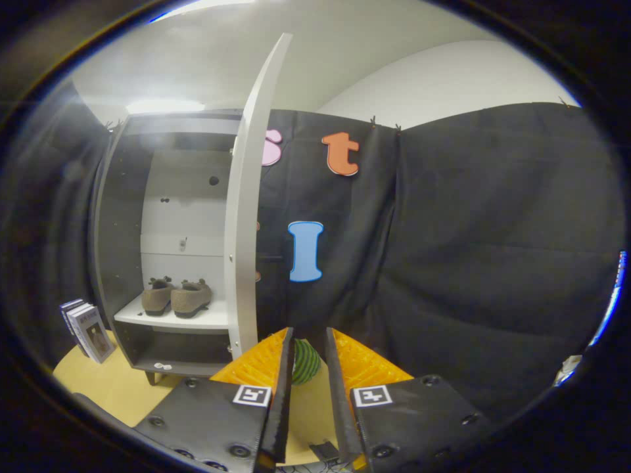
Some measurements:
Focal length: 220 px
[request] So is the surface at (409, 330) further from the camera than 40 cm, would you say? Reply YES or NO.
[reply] YES
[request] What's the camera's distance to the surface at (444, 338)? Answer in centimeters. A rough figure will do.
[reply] 64 cm
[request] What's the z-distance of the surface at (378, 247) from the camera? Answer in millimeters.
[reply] 1010 mm
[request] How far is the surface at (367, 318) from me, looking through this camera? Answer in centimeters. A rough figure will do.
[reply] 102 cm
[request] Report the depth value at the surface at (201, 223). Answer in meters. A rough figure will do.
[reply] 0.68 m
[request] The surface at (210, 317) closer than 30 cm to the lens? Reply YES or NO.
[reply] NO
